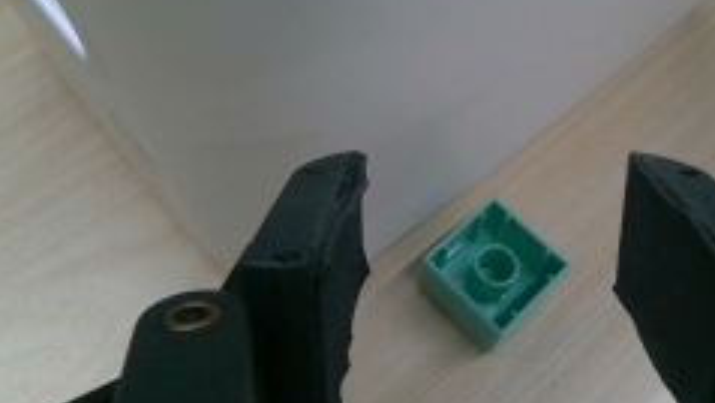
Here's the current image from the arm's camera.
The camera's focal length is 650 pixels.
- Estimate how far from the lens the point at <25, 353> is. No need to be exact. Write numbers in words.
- twenty centimetres
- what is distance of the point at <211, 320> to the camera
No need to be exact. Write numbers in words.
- seven centimetres
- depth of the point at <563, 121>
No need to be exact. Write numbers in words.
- twenty-four centimetres
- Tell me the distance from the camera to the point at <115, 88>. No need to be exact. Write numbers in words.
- thirteen centimetres
